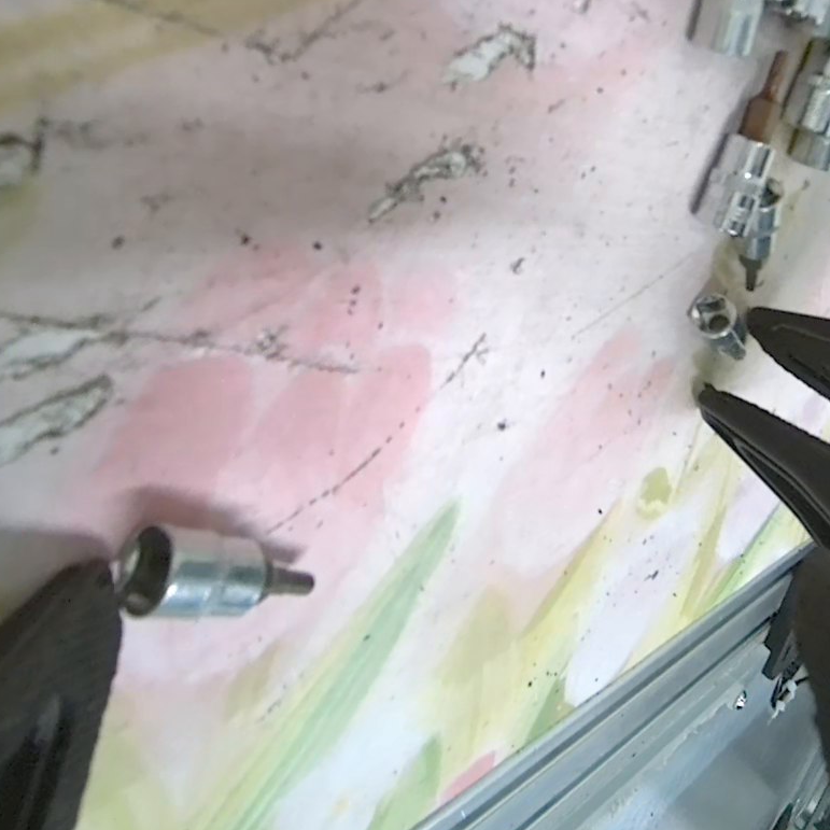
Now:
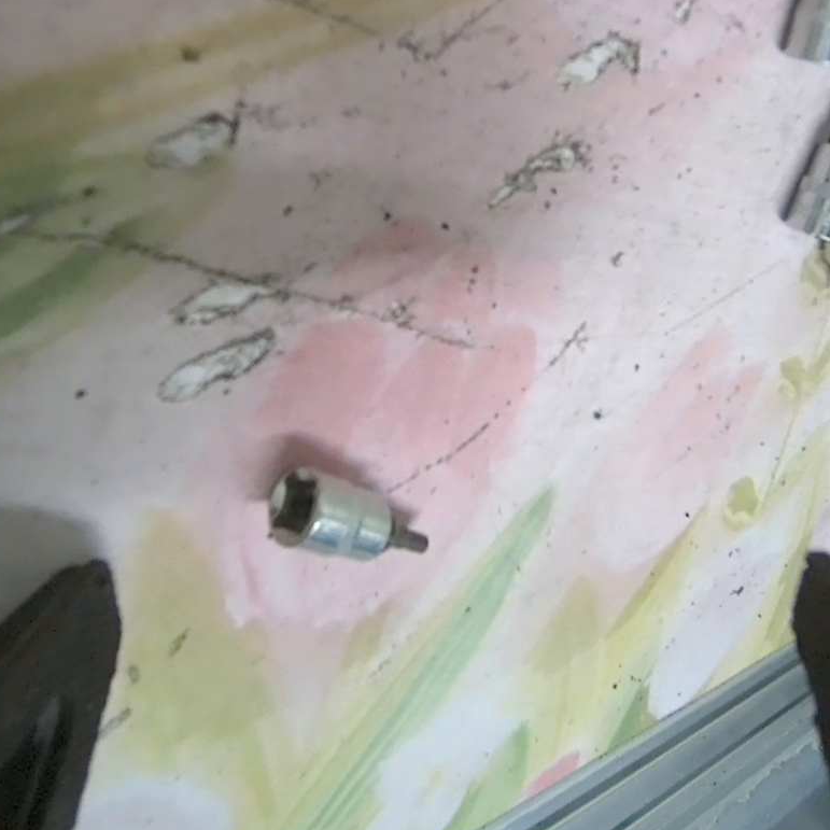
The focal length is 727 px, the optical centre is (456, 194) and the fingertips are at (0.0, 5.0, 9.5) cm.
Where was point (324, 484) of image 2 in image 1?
[181, 543]
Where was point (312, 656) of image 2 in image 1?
[188, 712]
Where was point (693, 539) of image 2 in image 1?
[607, 534]
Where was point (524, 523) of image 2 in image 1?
[426, 543]
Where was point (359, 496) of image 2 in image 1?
[225, 548]
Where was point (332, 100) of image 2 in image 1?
[165, 112]
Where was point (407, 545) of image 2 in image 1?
[288, 589]
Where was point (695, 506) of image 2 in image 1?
[608, 502]
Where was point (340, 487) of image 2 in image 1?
[202, 541]
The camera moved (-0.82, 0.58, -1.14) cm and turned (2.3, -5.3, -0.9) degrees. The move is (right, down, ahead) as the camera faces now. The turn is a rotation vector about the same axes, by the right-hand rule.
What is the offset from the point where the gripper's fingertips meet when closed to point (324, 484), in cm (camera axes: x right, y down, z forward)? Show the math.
In image 1: (181, 543)
Lens distortion: small
Corrected for the turn = (181, 543) rotated by (-2.3, 5.3, 0.9) degrees = (245, 564)
Shift in y = 564 - 484 = 80 px
Pixels from centre = 564 - 194 = 370 px
Depth = (focal length * move down - pixels from centre * move ahead) / shift = (727 * 0.58 - 370 * (-1.14)) / 80 = (421.66 - (-421.8)) / 80 = 843.46 / 80 = 10.5 cm
Right of the camera: about -1.9 cm
Down from the camera: about 4.0 cm
From the fingertips = (right, down, depth) - fingertips = (-1.9, 4.0, 10.5) - (0.0, 5.0, 9.5) = (-1.9, -1.0, 1.0) cm
Between the fingers? maybe
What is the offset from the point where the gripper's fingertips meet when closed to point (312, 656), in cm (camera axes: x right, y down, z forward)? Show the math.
In image 1: (188, 712)
Lens distortion: small
Corrected for the turn = (188, 712) rotated by (-2.3, 5.3, 0.9) degrees = (247, 737)
Shift in y = 737 - 656 = 81 px
Pixels from centre = 737 - 194 = 543 px
Depth = (focal length * move down - pixels from centre * move ahead) / shift = (727 * 0.58 - 543 * (-1.14)) / 81 = (421.66 - (-619.02)) / 81 = 1040.68 / 81 = 12.8 cm
Right of the camera: about -2.5 cm
Down from the camera: about 7.6 cm
From the fingertips = (right, down, depth) - fingertips = (-2.5, 7.6, 12.8) - (0.0, 5.0, 9.5) = (-2.5, 2.6, 3.3) cm
Between the fingers? no
